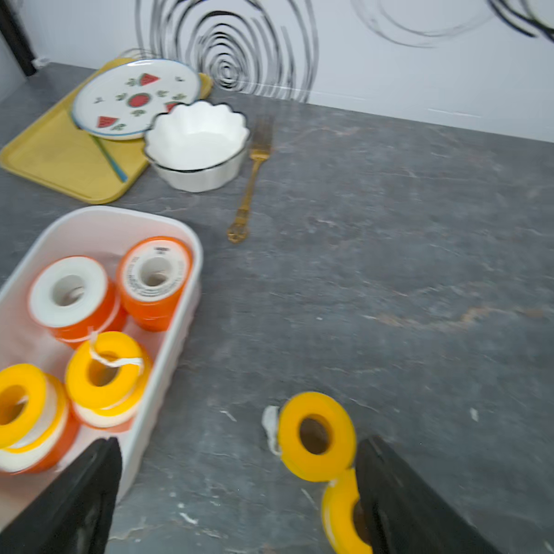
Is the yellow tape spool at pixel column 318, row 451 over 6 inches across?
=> No
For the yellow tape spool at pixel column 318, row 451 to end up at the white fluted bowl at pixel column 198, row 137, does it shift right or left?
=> Left
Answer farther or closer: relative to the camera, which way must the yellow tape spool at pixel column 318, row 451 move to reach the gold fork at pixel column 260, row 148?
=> Farther
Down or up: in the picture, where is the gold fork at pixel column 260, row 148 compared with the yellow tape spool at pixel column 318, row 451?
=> Up
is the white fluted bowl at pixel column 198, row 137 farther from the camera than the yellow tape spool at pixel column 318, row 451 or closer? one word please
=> Farther
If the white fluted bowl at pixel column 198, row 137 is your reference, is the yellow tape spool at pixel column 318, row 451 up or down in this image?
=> Down
